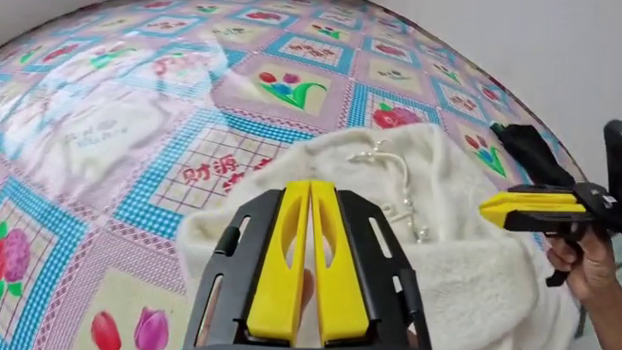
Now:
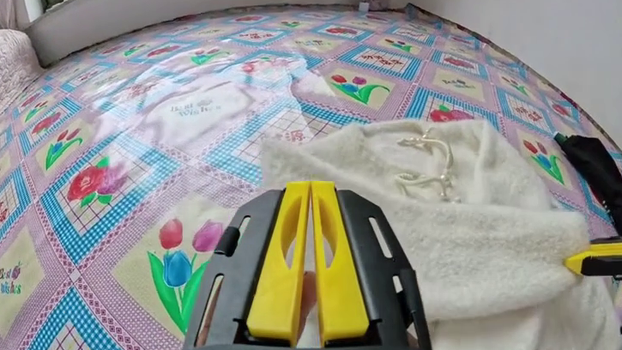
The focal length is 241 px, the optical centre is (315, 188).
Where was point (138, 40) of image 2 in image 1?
[36, 41]
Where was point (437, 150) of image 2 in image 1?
[393, 166]
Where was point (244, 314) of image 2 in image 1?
on the gripper
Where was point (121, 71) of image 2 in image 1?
[15, 85]
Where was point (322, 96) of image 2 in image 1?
[250, 103]
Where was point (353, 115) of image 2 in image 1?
[290, 126]
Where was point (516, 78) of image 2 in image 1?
[446, 64]
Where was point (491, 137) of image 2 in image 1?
[443, 145]
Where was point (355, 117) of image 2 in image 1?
[294, 128]
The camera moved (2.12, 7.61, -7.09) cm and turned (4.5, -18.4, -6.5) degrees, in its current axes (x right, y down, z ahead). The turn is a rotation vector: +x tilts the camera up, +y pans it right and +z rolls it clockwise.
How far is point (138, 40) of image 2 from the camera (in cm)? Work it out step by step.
In image 1: (36, 41)
Lens distortion: too large to triangulate
Depth by eye: about 89.3 cm
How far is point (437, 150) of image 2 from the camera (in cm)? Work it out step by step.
In image 1: (393, 166)
Lens distortion: too large to triangulate
Depth by eye: about 37.0 cm
